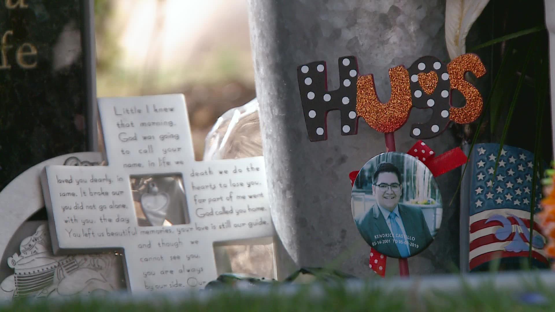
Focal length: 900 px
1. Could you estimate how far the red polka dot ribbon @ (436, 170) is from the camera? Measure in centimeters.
65.5cm, roughly.
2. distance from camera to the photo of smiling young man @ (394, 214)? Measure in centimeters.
64.7cm, roughly.
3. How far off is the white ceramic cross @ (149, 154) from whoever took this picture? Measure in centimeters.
I'd say 80.9cm.
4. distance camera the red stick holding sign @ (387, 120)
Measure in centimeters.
It's roughly 66.2cm from the lens.
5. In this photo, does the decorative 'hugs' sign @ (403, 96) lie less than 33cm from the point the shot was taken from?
no
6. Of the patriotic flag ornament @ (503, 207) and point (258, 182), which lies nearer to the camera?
It looks like the patriotic flag ornament @ (503, 207) is nearer.
